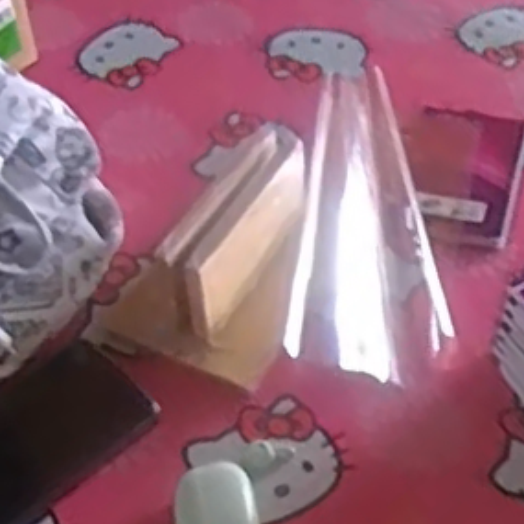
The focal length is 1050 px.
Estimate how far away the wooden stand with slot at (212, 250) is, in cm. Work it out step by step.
Edge pixels: (295, 134), (114, 349)
Real span ≈ 17.5 cm
Span in pixels = sqrt((295 - 114)^2 + (349 - 134)^2) = 281 px
Distance = focal length * real span / span in pixels = 1050 * 17.5 / 281 = 65.4 cm
